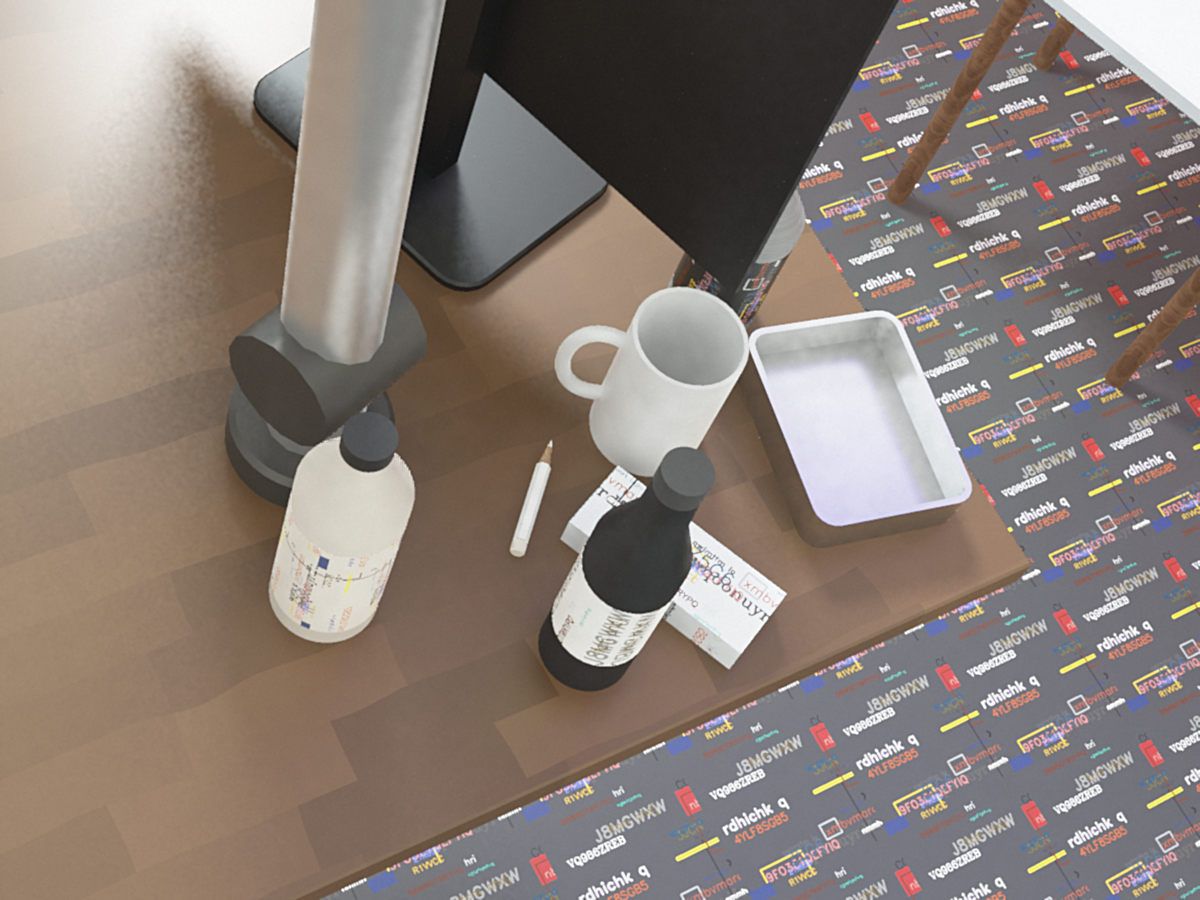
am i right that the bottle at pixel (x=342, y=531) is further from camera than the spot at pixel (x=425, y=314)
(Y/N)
N

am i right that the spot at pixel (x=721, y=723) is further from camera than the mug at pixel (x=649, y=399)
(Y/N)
Y

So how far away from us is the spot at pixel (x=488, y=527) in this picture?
It's about 1.27 metres away.

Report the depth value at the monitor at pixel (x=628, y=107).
I'd estimate 1.24 metres.

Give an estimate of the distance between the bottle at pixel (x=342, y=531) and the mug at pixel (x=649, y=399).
The distance is about 0.25 metres.

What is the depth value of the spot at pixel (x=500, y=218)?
Roughly 1.38 metres from the viewpoint.

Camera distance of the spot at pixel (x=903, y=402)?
1.39 metres or so.

